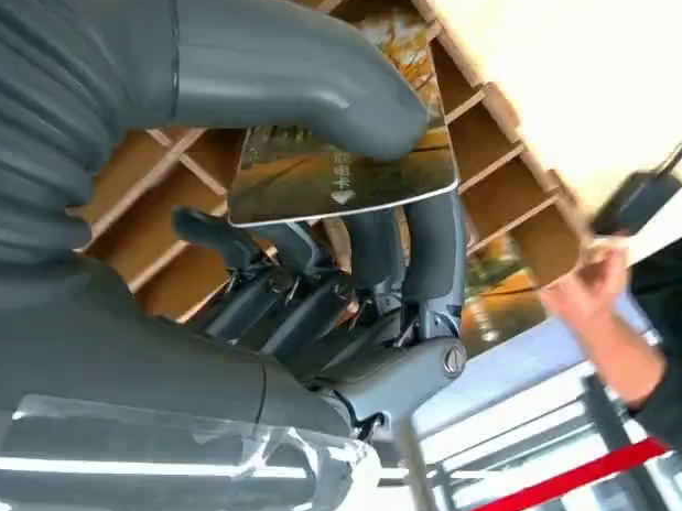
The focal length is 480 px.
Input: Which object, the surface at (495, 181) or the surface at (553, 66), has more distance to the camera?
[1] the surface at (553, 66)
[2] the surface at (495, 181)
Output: 1
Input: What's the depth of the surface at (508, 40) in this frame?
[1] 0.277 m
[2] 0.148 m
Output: 1
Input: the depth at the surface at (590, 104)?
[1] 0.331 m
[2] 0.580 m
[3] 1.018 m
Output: 1
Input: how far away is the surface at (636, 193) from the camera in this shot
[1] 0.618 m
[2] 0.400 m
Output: 2
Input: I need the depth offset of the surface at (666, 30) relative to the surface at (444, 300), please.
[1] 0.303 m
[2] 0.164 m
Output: 2
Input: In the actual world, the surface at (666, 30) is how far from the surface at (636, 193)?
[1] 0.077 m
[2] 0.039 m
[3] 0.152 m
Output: 3
